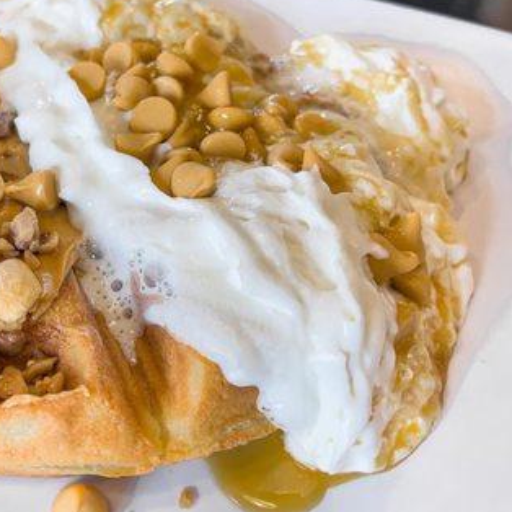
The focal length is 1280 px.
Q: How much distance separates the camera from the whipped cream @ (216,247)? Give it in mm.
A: 208 mm
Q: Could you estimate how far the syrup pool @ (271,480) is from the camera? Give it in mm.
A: 216 mm
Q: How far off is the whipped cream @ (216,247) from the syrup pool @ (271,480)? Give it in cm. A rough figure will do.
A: 4 cm
